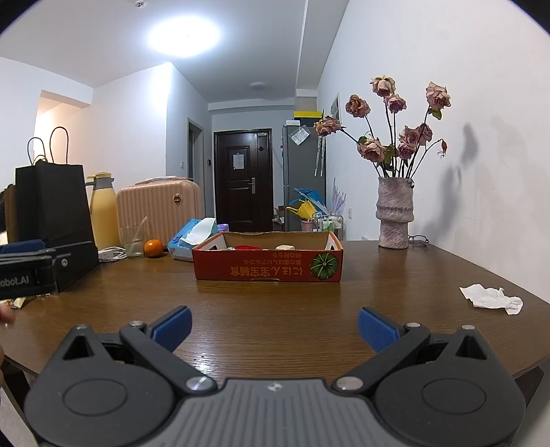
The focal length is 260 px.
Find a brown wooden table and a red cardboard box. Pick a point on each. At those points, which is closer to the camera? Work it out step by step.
Brown wooden table: at (275, 327), depth ≈ 36.8 cm
Red cardboard box: at (268, 270), depth ≈ 54.1 cm
Comparison: 36.8 < 54.1
Closer to the camera: brown wooden table
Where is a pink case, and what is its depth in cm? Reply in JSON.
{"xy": [160, 206], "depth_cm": 79.2}
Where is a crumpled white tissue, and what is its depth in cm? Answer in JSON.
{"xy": [492, 297], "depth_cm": 36.8}
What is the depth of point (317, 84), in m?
3.278
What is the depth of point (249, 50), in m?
2.491
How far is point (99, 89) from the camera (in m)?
2.486
